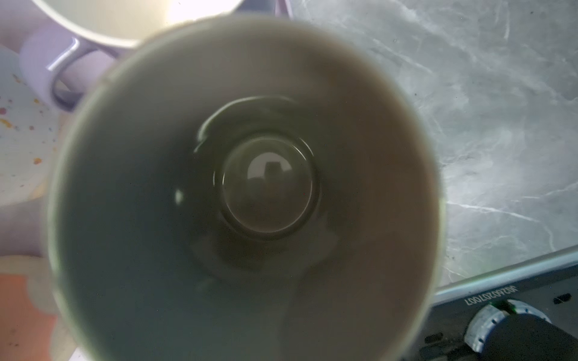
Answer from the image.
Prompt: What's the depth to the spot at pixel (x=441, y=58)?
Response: 6.2in

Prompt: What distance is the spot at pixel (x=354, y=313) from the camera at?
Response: 2.4in

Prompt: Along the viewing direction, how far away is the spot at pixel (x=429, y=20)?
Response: 6.2in

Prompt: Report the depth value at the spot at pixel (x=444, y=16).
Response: 6.2in

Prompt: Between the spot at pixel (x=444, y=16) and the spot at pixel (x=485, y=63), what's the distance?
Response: 1.9in

